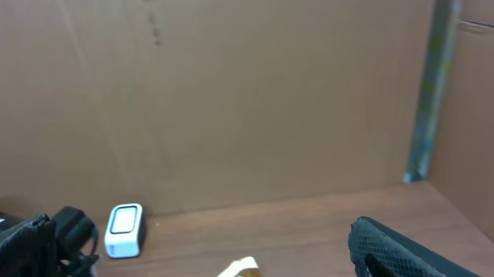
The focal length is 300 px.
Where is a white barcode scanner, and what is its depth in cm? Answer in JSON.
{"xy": [126, 232], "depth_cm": 79.6}
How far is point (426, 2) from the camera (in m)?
0.630
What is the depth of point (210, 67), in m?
0.710
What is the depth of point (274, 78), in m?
0.717
